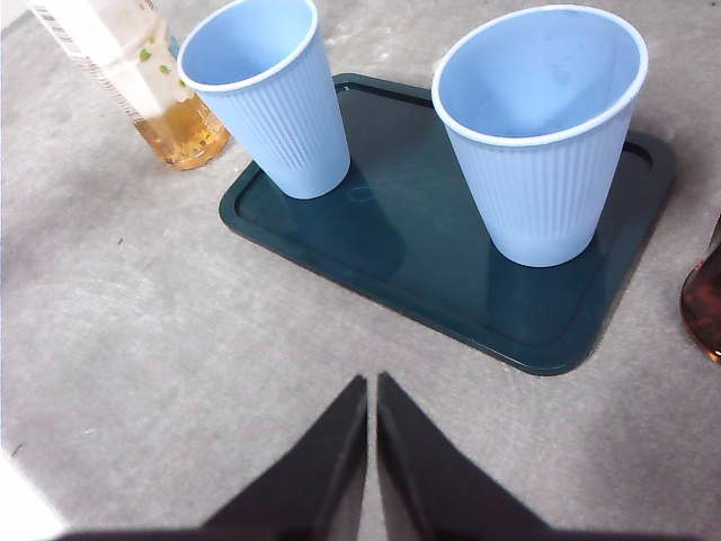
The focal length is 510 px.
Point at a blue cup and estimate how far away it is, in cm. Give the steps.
Position in the image: (254, 61)
Edge pixels: (216, 112), (332, 85)
Span in pixels = sqrt((332 - 216)^2 + (112 - 85)^2) = 119 px
Physical span: about 6.9 cm
Distance = focal length * physical span / span in pixels = 510 * 6.9 / 119 = 29.6 cm
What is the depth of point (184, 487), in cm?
27.3
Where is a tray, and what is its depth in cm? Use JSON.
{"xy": [399, 236], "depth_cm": 31.6}
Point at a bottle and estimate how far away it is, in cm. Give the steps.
Position in the image: (118, 40)
Edge pixels: (107, 90), (172, 37)
Span in pixels = sqrt((172 - 107)^2 + (90 - 37)^2) = 84 px
Physical span: about 5.7 cm
Distance = focal length * physical span / span in pixels = 510 * 5.7 / 84 = 34.6 cm
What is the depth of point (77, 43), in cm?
31.2
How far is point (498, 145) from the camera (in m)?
0.194
